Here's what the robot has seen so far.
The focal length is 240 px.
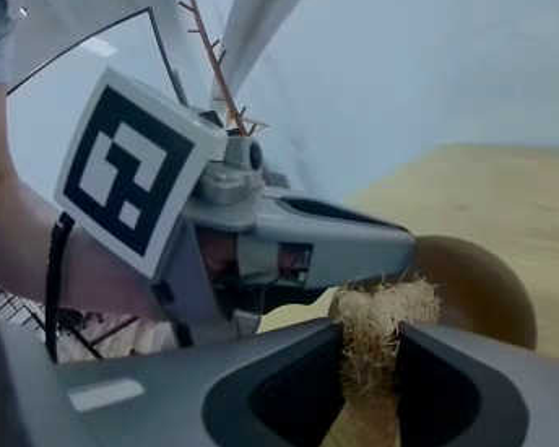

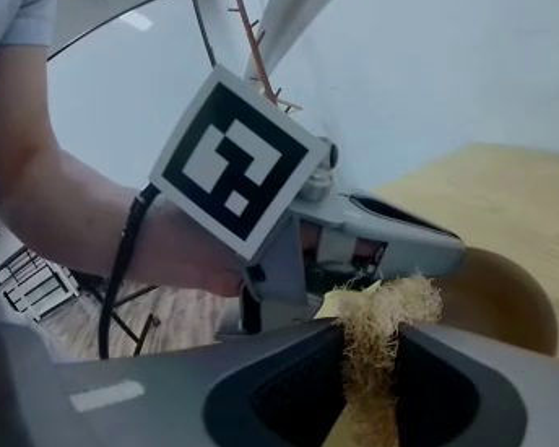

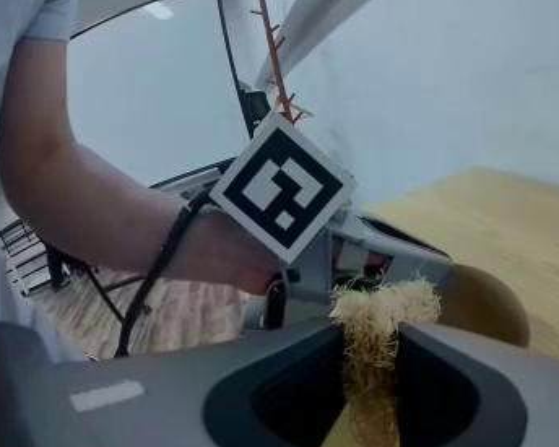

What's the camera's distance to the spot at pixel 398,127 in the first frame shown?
58.1 centimeters

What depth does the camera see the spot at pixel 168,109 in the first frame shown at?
9.0 centimeters

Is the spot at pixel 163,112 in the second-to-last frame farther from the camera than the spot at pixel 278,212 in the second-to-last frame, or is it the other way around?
the spot at pixel 163,112 in the second-to-last frame

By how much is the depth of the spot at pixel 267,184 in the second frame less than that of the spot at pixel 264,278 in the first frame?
2.5 centimeters

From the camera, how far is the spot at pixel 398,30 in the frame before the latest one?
48.3 centimeters

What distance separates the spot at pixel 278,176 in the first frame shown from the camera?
205.7 centimeters

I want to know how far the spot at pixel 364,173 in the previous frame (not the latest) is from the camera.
111.2 centimeters

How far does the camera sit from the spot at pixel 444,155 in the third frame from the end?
41.3 centimeters

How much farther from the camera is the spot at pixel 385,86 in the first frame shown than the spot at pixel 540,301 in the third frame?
39.4 centimeters

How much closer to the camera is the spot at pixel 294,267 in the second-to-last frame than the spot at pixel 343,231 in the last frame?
3.1 centimeters

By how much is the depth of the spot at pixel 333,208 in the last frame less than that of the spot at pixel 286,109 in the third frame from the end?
107.5 centimeters

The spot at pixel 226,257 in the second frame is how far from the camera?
15.3 centimeters

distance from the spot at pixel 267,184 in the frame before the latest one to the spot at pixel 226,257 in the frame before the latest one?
6.5 centimeters

